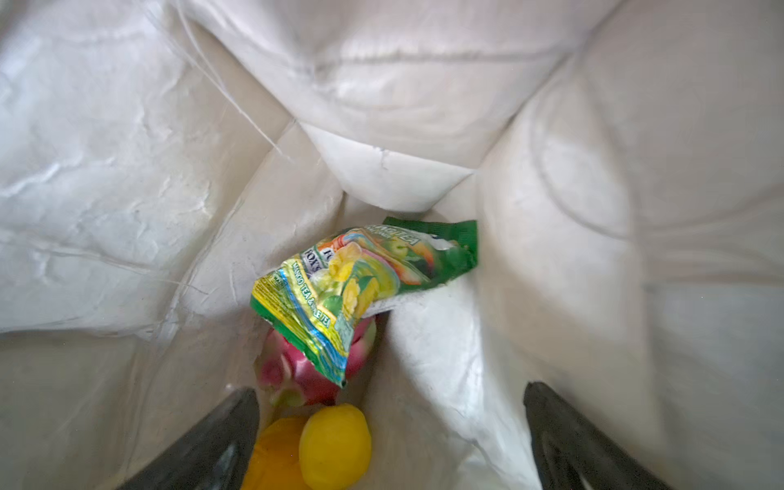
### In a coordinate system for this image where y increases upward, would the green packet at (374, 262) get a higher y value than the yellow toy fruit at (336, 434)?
yes

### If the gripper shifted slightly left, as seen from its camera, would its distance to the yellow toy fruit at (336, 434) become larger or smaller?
smaller

